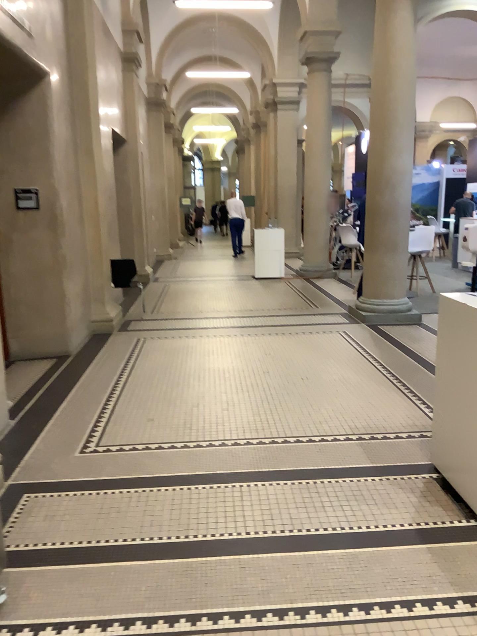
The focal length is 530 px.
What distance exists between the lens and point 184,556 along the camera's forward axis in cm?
225

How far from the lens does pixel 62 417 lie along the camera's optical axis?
3.71 m

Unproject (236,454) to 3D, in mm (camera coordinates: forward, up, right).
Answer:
(3141, -855, -9)

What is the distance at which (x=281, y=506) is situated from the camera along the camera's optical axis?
8.51ft

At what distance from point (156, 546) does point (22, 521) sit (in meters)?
0.69

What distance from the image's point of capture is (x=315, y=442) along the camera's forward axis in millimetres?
3281

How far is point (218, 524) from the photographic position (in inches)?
96.7

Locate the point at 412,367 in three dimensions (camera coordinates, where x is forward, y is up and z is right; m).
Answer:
(4.49, -0.48, 1.49)

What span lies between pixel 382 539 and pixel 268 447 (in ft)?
3.40

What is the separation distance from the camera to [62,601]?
78.9 inches

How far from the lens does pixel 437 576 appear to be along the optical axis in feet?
6.88

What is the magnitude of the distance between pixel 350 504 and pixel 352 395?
1486 mm

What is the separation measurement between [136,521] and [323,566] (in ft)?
2.93

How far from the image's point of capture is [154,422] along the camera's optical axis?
142 inches

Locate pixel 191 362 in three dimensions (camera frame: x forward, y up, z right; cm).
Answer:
(486, -48, -43)

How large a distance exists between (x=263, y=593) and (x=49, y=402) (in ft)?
8.27

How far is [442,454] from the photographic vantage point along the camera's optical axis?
2.81 metres
